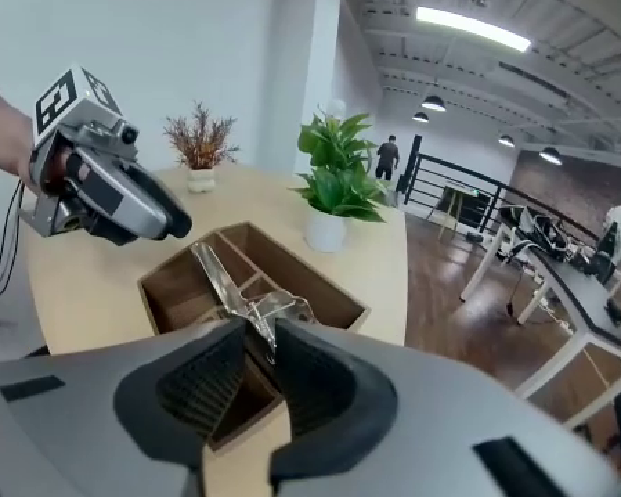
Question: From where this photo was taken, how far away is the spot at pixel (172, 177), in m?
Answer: Close to 0.680 m.

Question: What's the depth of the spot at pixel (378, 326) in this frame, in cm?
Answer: That's 33.6 cm.

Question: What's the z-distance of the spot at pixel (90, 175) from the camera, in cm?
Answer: I'd estimate 9.5 cm.

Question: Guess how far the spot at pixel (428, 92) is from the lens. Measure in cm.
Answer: The depth is 395.2 cm.

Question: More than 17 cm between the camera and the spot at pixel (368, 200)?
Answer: yes

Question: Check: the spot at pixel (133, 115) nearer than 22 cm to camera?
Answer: no

